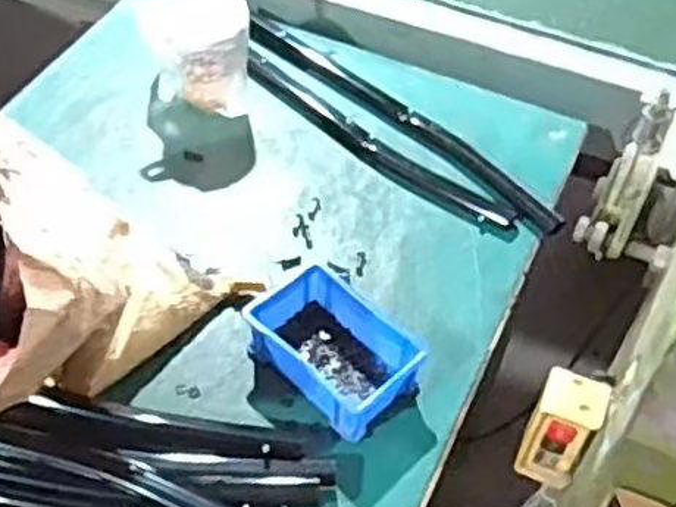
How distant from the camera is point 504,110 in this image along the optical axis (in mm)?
1086

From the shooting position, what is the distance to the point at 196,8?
991 mm

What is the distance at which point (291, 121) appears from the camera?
1.072 metres

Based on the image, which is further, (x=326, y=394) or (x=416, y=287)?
(x=416, y=287)

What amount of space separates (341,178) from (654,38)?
0.497m

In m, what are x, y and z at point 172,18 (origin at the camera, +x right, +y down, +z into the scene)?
(-0.179, -0.255, 0.990)

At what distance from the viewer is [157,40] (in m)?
1.001

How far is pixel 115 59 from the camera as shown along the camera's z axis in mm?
1135

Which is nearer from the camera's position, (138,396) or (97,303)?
(97,303)

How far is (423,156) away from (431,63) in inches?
7.49

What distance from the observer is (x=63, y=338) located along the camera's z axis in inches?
23.15

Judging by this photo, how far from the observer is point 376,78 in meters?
1.119

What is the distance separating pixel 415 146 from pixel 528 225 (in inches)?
6.56

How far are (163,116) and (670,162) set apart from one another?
0.613 meters

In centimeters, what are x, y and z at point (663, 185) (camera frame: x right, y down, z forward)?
(27.6, -5.7, 78.6)

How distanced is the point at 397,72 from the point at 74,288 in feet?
2.140

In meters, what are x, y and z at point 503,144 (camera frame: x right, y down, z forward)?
(0.188, -0.124, 1.051)

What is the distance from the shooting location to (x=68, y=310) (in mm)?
571

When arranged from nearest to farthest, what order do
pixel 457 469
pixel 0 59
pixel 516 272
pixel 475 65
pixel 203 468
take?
1. pixel 203 468
2. pixel 516 272
3. pixel 475 65
4. pixel 457 469
5. pixel 0 59

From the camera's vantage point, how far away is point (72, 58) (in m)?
1.142

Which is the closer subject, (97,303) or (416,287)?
(97,303)

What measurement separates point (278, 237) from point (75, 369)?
267 mm

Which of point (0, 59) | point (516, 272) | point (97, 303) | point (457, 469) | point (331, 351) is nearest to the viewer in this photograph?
point (97, 303)
